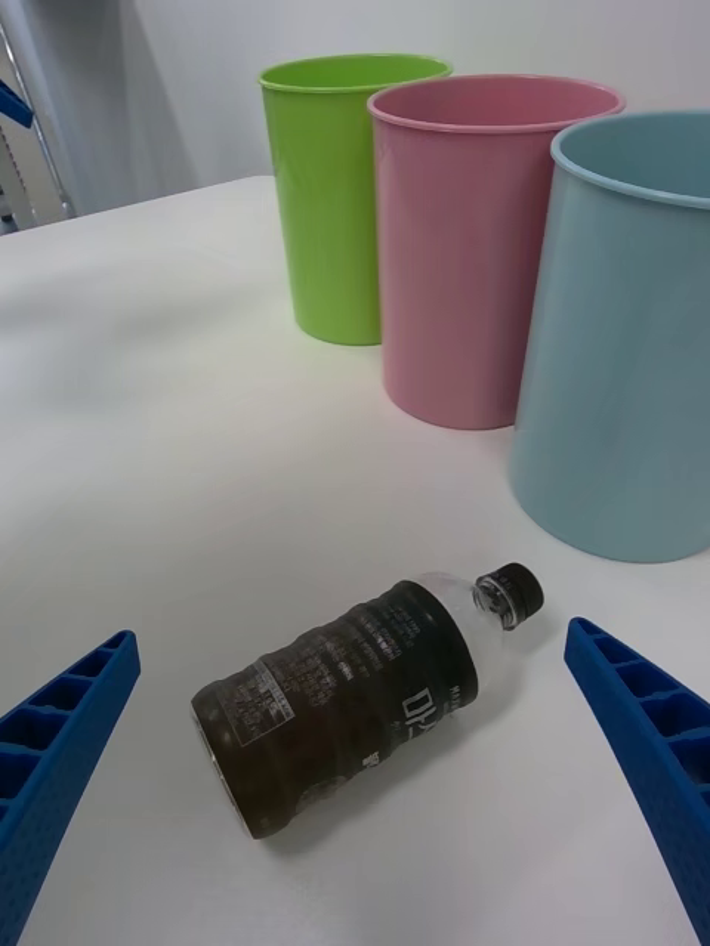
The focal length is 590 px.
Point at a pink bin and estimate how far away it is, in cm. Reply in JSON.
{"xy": [462, 188], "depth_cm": 36.3}
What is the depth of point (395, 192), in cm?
39.4
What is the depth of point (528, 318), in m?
0.421
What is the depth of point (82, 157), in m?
2.192
